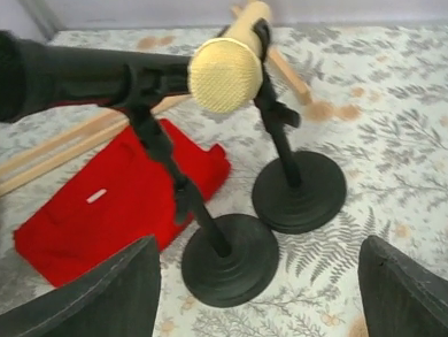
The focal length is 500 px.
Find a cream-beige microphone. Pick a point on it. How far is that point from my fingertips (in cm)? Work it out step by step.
Where the fingertips would meet: pixel (258, 247), depth ≈ 14.9 cm
Cream-beige microphone: pixel (224, 64), depth ≈ 31.3 cm
Forward = object depth − fingertip depth = 31.3 − 14.9 = 16.4 cm
Right of the fingertips ≈ -2.2 cm
Down from the fingertips ≈ -9.5 cm
Total distance = √(forward² + right² + down²) = √(16.4² + (-2.2)² + (-9.5)²) = 19.1 cm
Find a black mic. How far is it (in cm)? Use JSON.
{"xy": [0, 77], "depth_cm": 25.3}
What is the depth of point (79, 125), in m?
0.71
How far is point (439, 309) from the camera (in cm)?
8.8
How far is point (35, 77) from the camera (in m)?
0.26
